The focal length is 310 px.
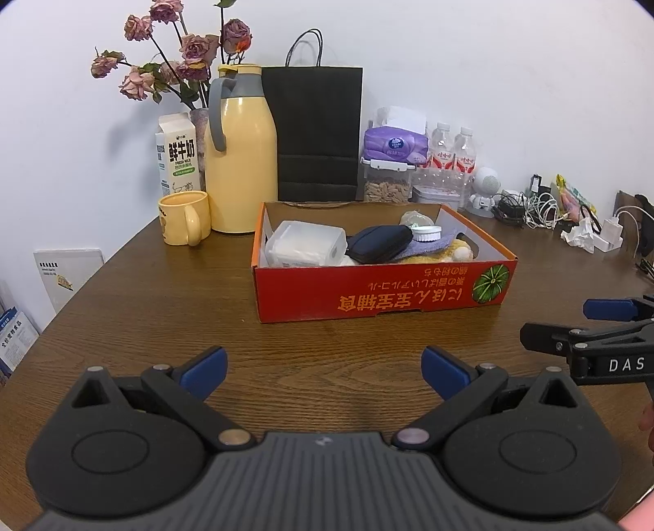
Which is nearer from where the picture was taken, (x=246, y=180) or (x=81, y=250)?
(x=246, y=180)

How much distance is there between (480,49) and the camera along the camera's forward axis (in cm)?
56.7

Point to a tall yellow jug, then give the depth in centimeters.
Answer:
[239,163], 48.6 centimeters

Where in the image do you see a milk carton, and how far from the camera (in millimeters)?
(177, 157), 543 millimeters

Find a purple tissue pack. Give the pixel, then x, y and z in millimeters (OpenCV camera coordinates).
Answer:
[395,143], at (145, -269, 580)

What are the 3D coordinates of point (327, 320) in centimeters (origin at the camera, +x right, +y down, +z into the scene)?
(0.3, 5.2, 33.9)

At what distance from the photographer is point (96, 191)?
727mm

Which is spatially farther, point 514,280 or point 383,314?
point 514,280

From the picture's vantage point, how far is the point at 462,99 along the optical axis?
64.4cm

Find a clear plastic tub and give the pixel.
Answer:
[304, 243]

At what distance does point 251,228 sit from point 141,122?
0.500 m

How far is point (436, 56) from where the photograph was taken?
1.937 ft

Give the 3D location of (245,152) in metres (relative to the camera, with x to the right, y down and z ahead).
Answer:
(-0.136, -0.206, 0.480)

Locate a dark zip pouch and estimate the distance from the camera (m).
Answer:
(380, 243), 0.354 m

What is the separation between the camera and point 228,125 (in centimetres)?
45.1

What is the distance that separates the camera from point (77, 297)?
34.7 centimetres

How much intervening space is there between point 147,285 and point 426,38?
0.812 metres

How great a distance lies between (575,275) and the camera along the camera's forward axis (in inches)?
18.14

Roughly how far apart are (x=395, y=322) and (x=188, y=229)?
13.51 inches

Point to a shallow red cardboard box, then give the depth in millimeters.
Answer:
[380, 291], 326 millimeters

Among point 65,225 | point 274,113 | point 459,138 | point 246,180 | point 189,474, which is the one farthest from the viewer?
point 65,225

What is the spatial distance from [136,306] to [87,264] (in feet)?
2.561

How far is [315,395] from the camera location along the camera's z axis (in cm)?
24.9
